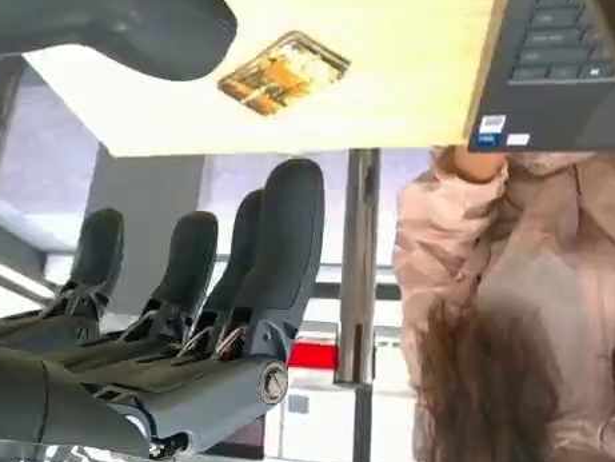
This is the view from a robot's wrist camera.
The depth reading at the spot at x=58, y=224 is 311 centimeters.
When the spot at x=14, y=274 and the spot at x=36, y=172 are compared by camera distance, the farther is the spot at x=14, y=274.
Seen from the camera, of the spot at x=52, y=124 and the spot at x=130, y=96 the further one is the spot at x=52, y=124.
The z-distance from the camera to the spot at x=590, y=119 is 46 centimeters.
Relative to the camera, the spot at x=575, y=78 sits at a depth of 41 centimeters.
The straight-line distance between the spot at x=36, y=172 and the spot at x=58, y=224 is 67 centimeters.
